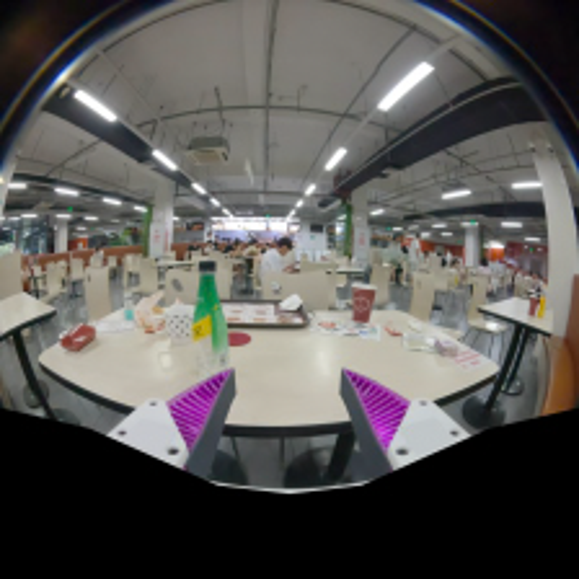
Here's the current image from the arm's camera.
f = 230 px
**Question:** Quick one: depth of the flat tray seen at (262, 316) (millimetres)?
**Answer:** 752

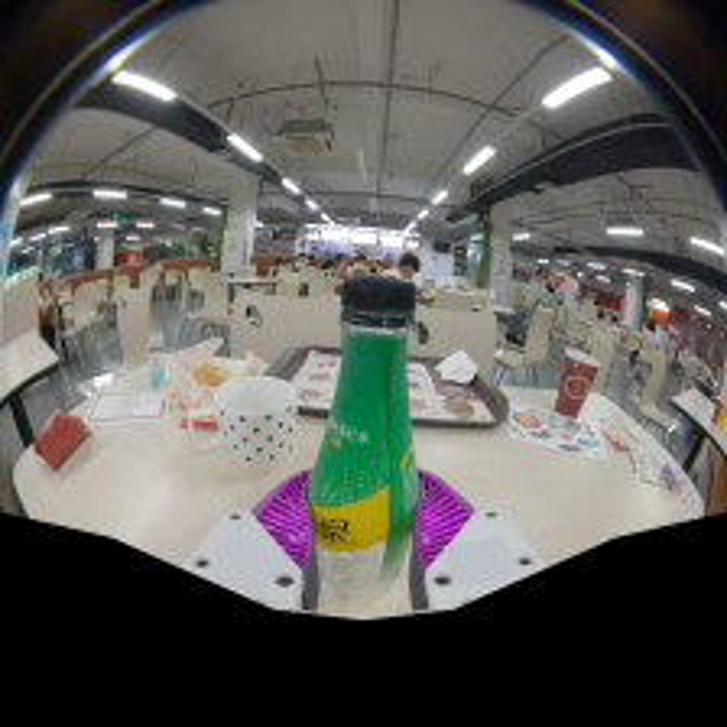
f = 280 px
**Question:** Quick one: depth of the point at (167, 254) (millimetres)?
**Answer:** 5795

